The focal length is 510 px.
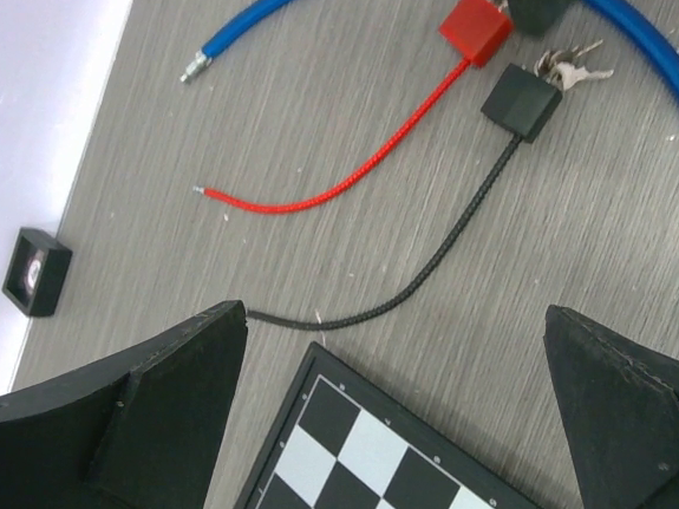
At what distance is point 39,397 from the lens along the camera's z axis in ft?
0.279

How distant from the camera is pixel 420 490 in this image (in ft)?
0.899

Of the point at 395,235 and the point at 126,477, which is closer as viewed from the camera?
the point at 126,477

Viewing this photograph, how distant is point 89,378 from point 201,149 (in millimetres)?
360

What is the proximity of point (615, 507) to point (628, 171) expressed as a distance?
20.1 cm

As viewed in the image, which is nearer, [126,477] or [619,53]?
[126,477]

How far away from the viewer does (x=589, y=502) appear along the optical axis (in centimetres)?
10.9

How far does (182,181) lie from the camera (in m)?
0.442

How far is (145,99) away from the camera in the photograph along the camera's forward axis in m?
0.481

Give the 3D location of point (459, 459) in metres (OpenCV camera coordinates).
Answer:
(0.064, 0.108, 0.263)

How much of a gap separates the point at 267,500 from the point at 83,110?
41.1 centimetres

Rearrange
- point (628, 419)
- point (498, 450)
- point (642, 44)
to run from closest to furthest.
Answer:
point (628, 419)
point (642, 44)
point (498, 450)

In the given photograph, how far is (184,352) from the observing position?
112 millimetres

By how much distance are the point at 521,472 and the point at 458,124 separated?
0.662 feet

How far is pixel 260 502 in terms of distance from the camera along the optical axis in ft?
1.105

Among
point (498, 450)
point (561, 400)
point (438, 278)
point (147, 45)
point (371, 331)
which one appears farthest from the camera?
point (147, 45)

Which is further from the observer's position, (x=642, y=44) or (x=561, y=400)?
(x=642, y=44)

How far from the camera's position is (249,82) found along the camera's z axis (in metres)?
0.408

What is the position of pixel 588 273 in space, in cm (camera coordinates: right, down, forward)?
(13.0, 1.0, 25.3)

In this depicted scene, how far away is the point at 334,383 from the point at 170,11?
36.7 cm

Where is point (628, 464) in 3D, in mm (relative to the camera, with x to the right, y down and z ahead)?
(54, 39, 89)

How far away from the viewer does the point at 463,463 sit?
262 millimetres

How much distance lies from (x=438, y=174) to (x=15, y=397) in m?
0.258
